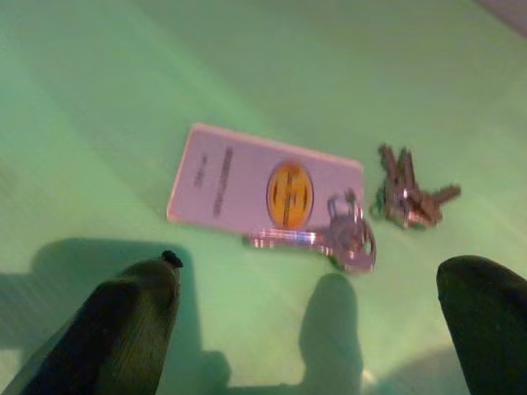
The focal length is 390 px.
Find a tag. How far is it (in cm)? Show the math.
Pixel: (240, 182)
Endpoints: (179, 170), (327, 206)
Apparent size = sqrt((327 - 179)^2 + (206 - 170)^2) = 152 px
Real size: about 7.1 cm
Distance = focal length * real size / apparent size = 390 * 7.1 / 152 = 18.2 cm
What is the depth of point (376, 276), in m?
0.18
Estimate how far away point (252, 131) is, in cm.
20.2
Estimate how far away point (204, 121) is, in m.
0.20
